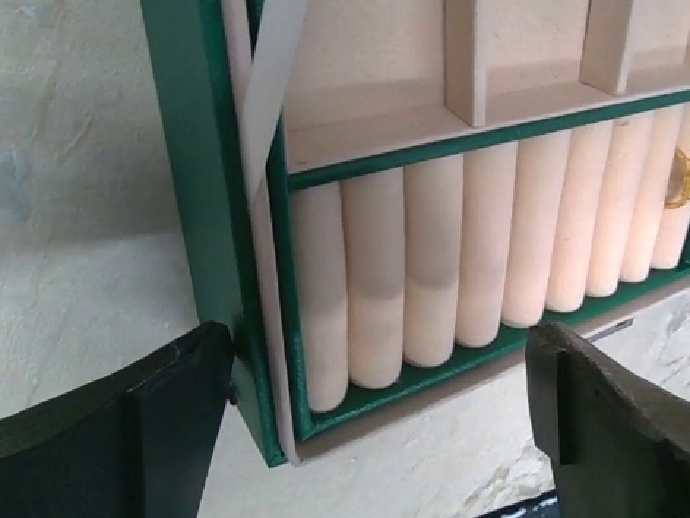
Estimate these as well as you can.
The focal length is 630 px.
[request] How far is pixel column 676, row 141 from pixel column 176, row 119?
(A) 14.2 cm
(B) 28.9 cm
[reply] A
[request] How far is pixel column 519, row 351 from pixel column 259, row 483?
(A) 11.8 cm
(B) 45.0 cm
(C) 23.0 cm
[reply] A
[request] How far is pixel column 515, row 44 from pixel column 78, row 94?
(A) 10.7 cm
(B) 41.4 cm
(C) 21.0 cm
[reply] A
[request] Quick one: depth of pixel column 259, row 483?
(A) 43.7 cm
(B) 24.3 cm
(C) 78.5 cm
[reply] B
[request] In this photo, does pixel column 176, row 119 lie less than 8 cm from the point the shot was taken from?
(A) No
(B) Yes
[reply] A
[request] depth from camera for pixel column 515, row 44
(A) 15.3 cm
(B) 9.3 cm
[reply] A
